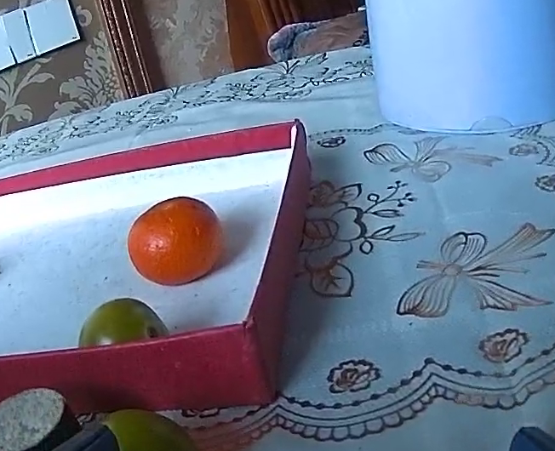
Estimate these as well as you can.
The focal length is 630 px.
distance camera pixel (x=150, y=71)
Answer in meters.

I'd estimate 1.210 m.

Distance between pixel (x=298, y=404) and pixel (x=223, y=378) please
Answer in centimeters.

Roughly 2.6 cm.

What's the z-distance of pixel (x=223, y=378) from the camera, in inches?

About 7.9 in from the camera.

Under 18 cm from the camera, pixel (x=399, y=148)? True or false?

false

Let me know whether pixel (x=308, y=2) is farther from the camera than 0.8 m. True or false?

true

